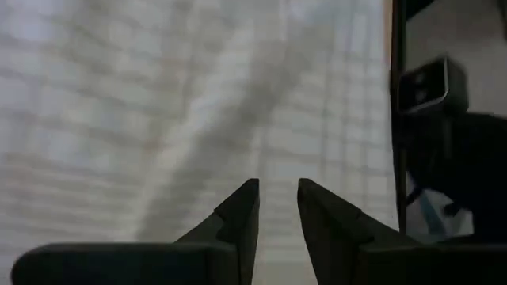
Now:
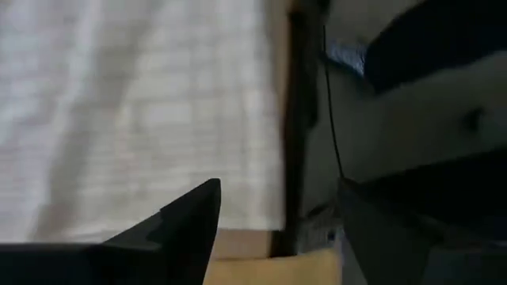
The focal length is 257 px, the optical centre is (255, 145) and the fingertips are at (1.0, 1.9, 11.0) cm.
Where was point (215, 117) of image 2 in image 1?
[340, 185]
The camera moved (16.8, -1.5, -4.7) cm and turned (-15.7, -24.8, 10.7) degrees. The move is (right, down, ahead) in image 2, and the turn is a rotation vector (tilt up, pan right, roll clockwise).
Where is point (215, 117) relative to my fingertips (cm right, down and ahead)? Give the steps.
In image 1: (340, 185)
Lens distortion: small
Corrected for the turn = (340, 185) rotated by (15.7, 24.8, -10.7) degrees = (497, 80)
Shift in x = 497 - 215 = 282 px
Pixels from centre = 497 - 255 = 242 px
Depth = (focal length · move right - pixels from centre · move ahead) / shift = (257 · 16.8 - 242 · (-4.7)) / 282 = (4317.6 - (-1137.4)) / 282 = 5455 / 282 = 19.3 cm
Right of the camera = (x - centre x) · depth / focal length = (215 - 255) · 19.3 / 257 = -3.0 cm
Down from the camera = (y - centre y) · depth / focal length = (117 - 145) · 19.3 / 257 = -2.1 cm
Offset = (right, down, depth) - fingertips = (-3.0, -2.1, 19.3) - (1.0, 1.9, 11.0) = (-4.0, -4.0, 8.3) cm
Between the fingers? no
